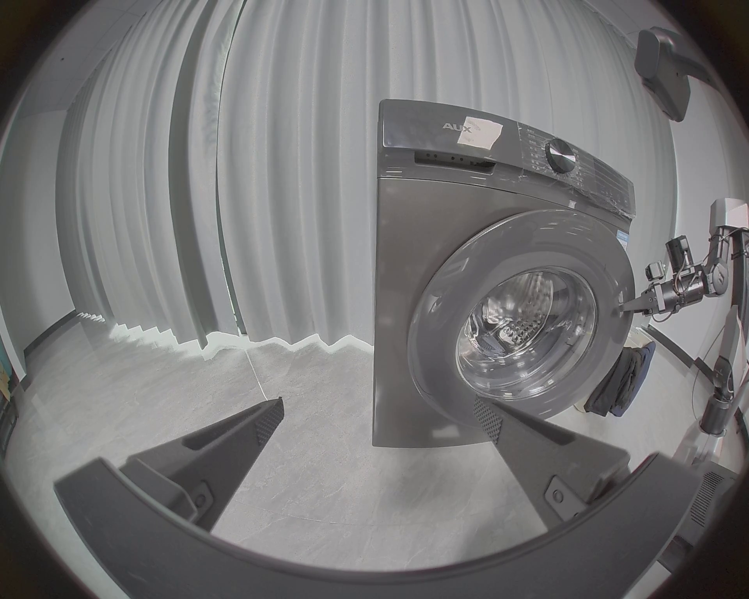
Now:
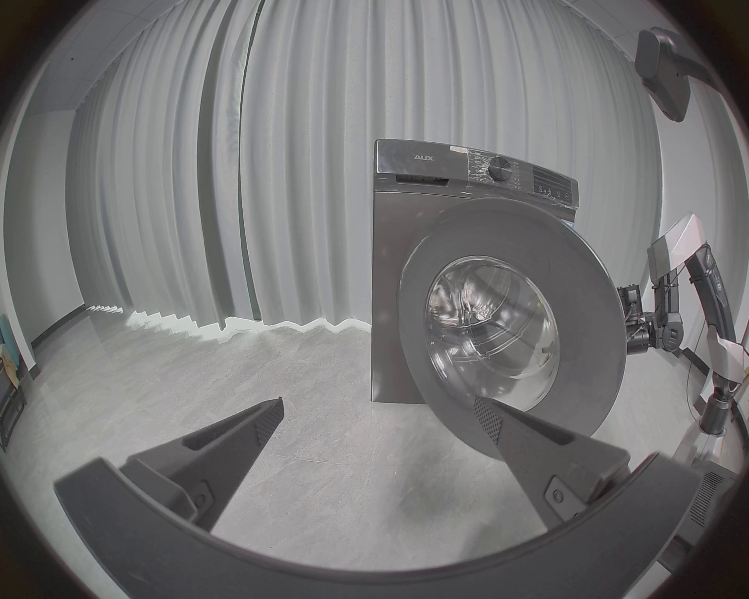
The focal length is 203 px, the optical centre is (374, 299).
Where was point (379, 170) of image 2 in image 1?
[388, 143]
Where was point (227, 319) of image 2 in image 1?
[210, 335]
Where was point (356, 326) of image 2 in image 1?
[354, 344]
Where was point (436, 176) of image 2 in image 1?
[476, 156]
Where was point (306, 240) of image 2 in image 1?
[295, 245]
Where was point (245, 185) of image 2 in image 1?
[223, 181]
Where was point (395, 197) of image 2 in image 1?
[413, 186]
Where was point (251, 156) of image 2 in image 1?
[230, 147]
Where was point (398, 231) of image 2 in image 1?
[416, 242]
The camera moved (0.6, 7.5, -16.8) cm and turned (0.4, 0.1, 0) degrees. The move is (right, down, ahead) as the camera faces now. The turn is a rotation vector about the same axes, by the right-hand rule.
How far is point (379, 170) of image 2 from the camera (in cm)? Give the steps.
In image 1: (388, 143)
Lens distortion: too large to triangulate
Estimated depth ≈ 40.1 cm
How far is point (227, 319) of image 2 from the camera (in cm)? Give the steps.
In image 1: (210, 335)
Lens distortion: too large to triangulate
Estimated depth ≈ 113.4 cm
